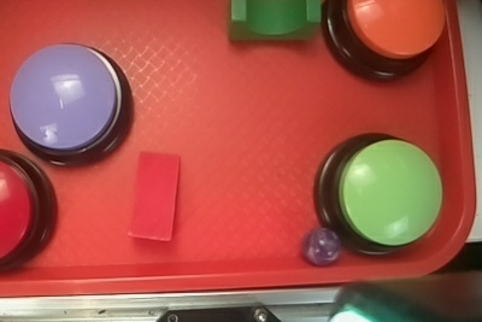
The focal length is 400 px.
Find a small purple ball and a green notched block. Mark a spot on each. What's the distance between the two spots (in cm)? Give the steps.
Small purple ball: at (323, 246), depth ≈ 27.5 cm
Green notched block: at (275, 11), depth ≈ 28.1 cm
Offset across the image ≈ 17.1 cm
Depth offset = 28.1 - 27.5 = 0.6 cm
Total distance = √(offset across the image² + depth offset²) = √(17.1² + 0.6²) = 17.1 cm
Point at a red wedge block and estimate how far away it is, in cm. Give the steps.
Location: (154, 194)
Opposite edges: (134, 194), (176, 199)
Size in pixels = √((176 - 134)² + (199 - 194)²) = 42 px
Actual size ≈ 2.9 cm
Depth = focal length × actual size / size in pixels = 400 × 2.9 / 42 = 27.6 cm
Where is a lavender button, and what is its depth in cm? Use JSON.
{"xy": [65, 98], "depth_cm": 25.3}
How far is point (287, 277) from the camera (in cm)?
27.5
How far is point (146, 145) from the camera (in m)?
0.29
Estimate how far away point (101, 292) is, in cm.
27.3
